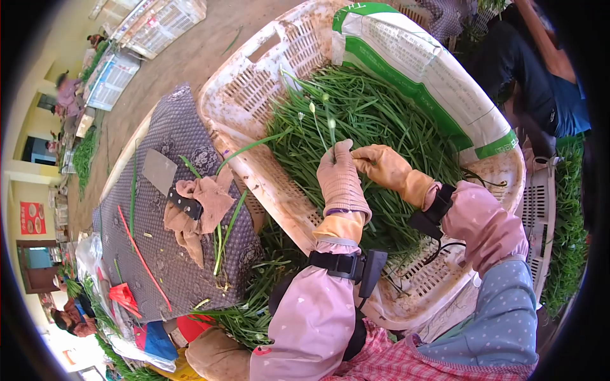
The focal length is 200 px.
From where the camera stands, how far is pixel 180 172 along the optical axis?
0.341m

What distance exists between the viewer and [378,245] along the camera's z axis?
18.47 inches

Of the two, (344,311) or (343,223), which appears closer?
(344,311)

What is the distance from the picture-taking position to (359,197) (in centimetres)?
25.2

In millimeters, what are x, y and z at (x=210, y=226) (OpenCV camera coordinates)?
(-140, 64, 284)

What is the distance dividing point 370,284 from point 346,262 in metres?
0.055

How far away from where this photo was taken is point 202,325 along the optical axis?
542 mm

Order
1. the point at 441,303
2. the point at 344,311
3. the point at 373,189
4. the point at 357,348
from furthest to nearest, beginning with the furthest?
1. the point at 373,189
2. the point at 357,348
3. the point at 441,303
4. the point at 344,311

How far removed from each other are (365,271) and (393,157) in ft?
0.645

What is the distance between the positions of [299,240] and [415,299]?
27.4 cm

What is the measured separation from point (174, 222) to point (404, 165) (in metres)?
0.417

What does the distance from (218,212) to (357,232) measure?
0.688ft

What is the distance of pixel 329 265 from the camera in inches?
8.76

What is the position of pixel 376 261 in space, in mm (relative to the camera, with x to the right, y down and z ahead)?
(104, 101, 234)

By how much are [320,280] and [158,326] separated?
0.924 m

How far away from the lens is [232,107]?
47.3cm

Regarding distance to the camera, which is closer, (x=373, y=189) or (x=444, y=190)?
(x=444, y=190)

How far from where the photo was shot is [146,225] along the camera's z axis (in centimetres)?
36.1

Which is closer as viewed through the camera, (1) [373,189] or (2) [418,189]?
(2) [418,189]

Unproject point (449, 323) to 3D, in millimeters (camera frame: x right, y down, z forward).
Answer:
(594, 539, 443)

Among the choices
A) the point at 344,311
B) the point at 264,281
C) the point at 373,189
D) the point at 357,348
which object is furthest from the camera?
the point at 373,189

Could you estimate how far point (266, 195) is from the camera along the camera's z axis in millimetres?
319

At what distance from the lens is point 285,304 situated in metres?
0.203
